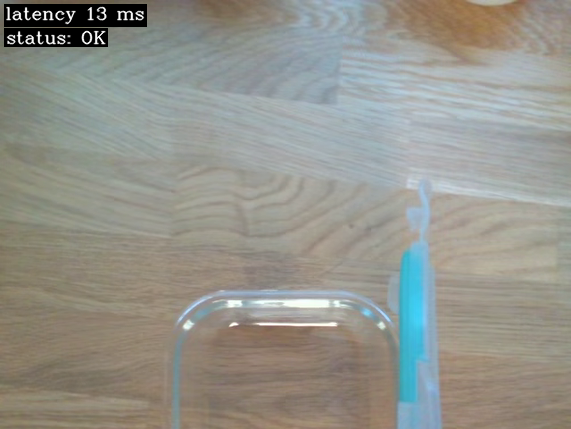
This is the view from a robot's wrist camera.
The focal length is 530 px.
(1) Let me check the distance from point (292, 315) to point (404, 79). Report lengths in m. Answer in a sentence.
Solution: The real-world distance between point (292, 315) and point (404, 79) is approximately 0.175 meters.
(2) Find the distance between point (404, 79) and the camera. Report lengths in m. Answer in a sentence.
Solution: The estimated depth of point (404, 79) from the camera is 0.363 meters.
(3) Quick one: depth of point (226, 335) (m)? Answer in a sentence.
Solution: The distance between the camera and point (226, 335) comes out to 0.338 meters.
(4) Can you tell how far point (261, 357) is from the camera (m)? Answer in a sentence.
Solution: Seen from the camera, point (261, 357) lies at a depth of 0.336 meters.
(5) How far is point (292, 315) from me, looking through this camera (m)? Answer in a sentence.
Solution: From the look of it, point (292, 315) is 0.340 meters from the camera.
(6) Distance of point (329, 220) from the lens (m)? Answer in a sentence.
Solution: Point (329, 220) appears at a camera distance of 0.349 meters.
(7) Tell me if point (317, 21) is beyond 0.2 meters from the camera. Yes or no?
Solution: yes
